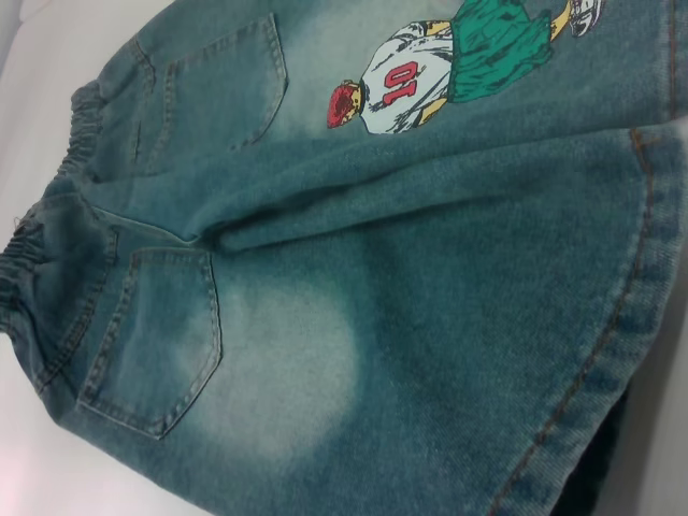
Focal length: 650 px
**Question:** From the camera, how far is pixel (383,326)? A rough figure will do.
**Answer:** 29 cm

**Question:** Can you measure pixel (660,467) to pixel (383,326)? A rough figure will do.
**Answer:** 13 cm

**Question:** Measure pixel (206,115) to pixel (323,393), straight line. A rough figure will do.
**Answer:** 24 cm

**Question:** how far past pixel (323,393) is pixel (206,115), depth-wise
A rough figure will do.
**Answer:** 15 cm

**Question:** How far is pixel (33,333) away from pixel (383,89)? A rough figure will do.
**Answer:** 35 cm

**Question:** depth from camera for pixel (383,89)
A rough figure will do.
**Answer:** 34 cm

